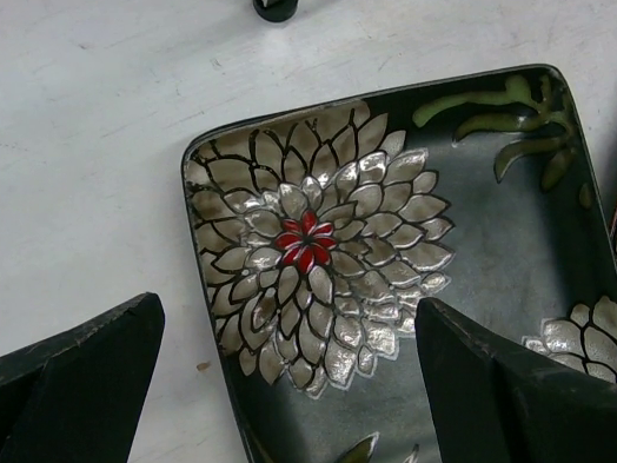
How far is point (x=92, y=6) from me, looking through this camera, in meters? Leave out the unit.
0.233
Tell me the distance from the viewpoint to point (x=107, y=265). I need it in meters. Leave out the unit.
0.225
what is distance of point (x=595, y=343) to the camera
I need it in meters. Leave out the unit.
0.228
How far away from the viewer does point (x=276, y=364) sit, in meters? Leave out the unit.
0.209
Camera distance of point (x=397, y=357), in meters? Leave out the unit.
0.222
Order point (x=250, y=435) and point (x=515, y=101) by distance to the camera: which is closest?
point (x=250, y=435)
